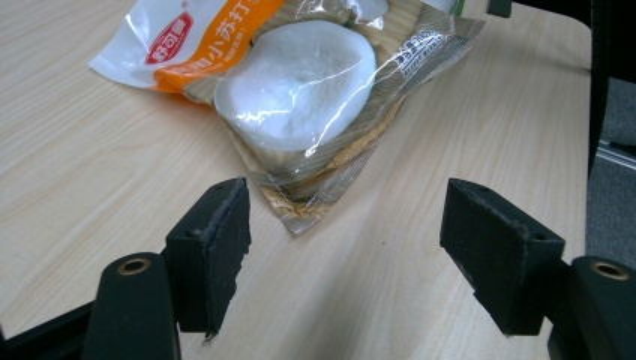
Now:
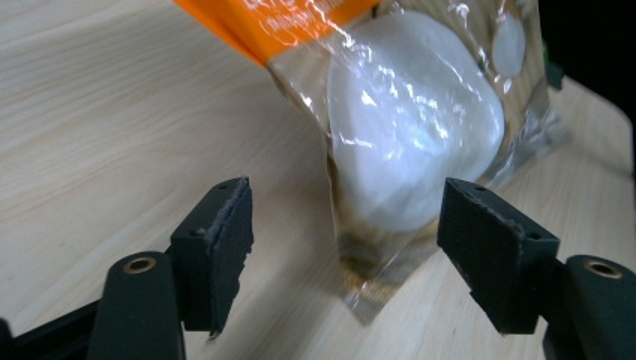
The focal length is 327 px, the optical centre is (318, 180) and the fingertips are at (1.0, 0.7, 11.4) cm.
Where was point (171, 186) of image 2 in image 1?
[132, 172]
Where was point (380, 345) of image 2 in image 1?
[314, 259]
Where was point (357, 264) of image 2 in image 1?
[285, 191]
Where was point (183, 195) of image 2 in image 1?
[142, 176]
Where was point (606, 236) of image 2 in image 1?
[553, 139]
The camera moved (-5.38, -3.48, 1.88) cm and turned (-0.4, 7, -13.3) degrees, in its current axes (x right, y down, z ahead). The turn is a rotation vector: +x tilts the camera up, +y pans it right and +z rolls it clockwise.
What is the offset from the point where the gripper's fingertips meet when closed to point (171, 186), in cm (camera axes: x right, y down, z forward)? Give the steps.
Match in image 1: (132, 172)
Lens distortion: small
Corrected for the turn = (132, 172) rotated by (0.4, -7, 13.3) degrees = (83, 118)
Disparity in x = 83 − 171 = -88 px
Pixels from centre = 83 − 318 = -235 px
Depth = (focal length × move right − pixels from centre × move ahead) / disparity = (327 × (-5.38) − (-235) × 1.88) / (-88) = (-1759.26 − (-441.8)) / (-88) = -1317.46 / (-88) = 15.0 cm
Right of the camera = (x − centre x) × depth / focal length = (171 − 318) × 15.0 / 327 = -6.7 cm
Down from the camera = (y − centre y) × depth / focal length = (186 − 180) × 15.0 / 327 = 0.3 cm
From the fingertips = (right, down, depth) − fingertips = (-6.7, 0.3, 15.0) − (1.0, 0.7, 11.4) = (-7.7, -0.4, 3.6) cm
Is that point where the fingertips would close? no
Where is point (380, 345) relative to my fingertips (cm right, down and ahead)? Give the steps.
Match in image 1: (314, 259)
Lens distortion: small
Corrected for the turn = (314, 259) rotated by (0.4, -7, 13.3) degrees = (256, 250)
Disparity in x = 256 − 380 = -124 px
Pixels from centre = 256 − 318 = -62 px
Depth = (focal length × move right − pixels from centre × move ahead) / disparity = (327 × (-5.38) − (-62) × 1.88) / (-124) = (-1759.26 − (-116.56)) / (-124) = -1642.7 / (-124) = 13.2 cm
Right of the camera = (x − centre x) × depth / focal length = (380 − 318) × 13.2 / 327 = 2.5 cm
Down from the camera = (y − centre y) × depth / focal length = (345 − 180) × 13.2 / 327 = 6.7 cm
From the fingertips = (right, down, depth) − fingertips = (2.5, 6.7, 13.2) − (1.0, 0.7, 11.4) = (1.5, 6.0, 1.8) cm
Is that point where the fingertips would close? no
